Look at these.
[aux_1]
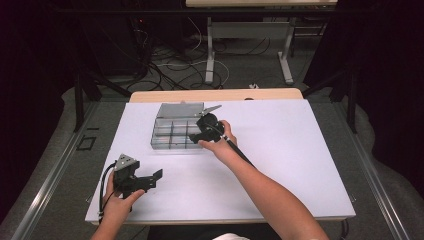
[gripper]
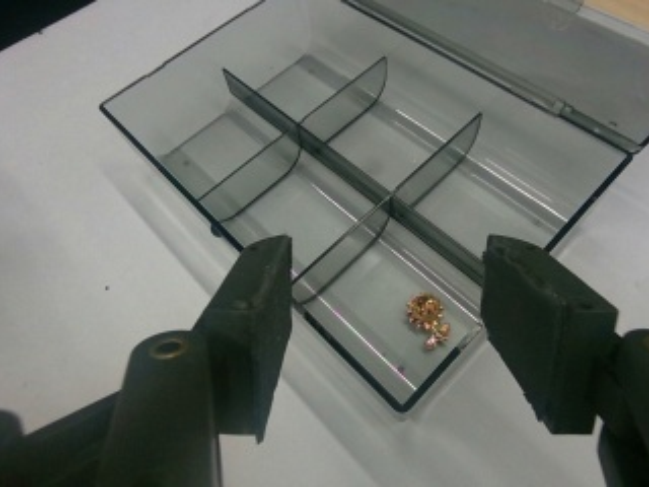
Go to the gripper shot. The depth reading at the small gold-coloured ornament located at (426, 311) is 17.5 cm.
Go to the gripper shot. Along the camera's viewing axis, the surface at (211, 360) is 7.3 cm out.
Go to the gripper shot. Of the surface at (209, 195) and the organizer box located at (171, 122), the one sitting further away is the organizer box located at (171, 122).
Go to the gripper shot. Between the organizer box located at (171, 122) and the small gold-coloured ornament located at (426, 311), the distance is 16.1 cm.
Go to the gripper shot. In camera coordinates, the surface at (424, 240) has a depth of 18.8 cm.
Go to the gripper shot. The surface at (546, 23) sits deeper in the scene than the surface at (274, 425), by 7.8 cm.
